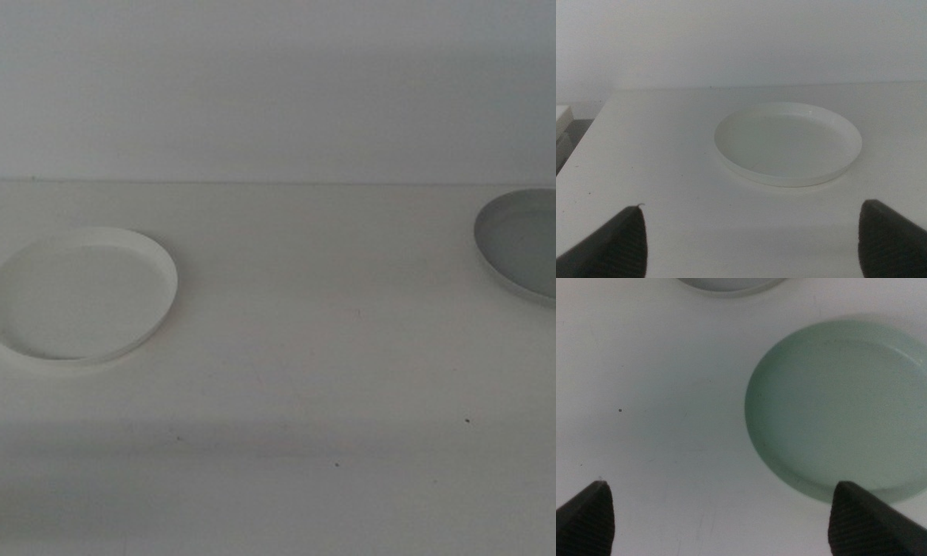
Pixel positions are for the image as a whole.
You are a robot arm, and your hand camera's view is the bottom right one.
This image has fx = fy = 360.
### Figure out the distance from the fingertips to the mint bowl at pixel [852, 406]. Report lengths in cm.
26.5 cm

